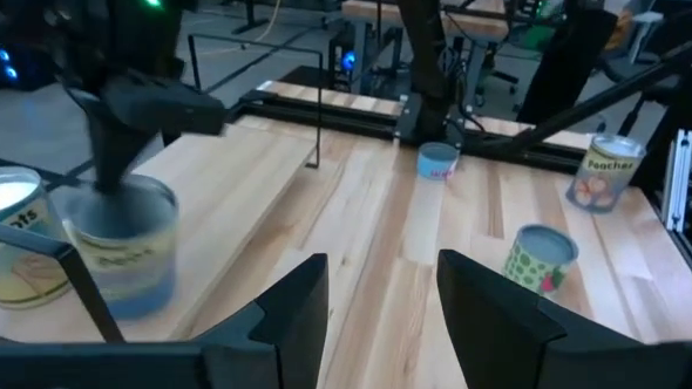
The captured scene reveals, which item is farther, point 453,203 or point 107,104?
point 453,203

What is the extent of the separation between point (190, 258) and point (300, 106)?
463 mm

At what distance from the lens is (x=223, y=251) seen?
0.390m

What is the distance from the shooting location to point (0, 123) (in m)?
2.457

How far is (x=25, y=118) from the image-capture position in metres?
2.520

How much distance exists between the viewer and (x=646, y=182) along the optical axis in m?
0.621

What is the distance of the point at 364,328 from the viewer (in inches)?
14.90

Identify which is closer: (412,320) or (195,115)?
(195,115)

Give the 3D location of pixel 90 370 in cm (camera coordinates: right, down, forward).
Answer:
(-2.4, 1.7, 3.5)

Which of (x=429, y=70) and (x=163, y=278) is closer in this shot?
(x=163, y=278)

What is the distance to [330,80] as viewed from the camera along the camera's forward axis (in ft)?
8.432

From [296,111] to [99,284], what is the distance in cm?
54.2

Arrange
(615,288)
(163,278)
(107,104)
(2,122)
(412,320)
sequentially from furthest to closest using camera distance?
(2,122) > (615,288) > (412,320) > (163,278) > (107,104)

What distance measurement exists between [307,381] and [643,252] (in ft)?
1.928

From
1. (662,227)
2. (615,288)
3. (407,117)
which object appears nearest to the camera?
(615,288)

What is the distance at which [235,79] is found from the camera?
317.0 cm

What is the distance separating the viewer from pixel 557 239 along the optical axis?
16.71 inches

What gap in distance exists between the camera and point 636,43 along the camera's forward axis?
103.18 inches

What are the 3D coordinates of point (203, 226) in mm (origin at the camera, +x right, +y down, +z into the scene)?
(-157, 36, 419)

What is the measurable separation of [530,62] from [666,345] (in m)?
4.496

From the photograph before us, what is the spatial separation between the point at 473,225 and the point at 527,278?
0.401 ft

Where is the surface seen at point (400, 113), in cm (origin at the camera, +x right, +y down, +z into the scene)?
(11.4, -16.9, 79.5)

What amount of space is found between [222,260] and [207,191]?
12.7 cm
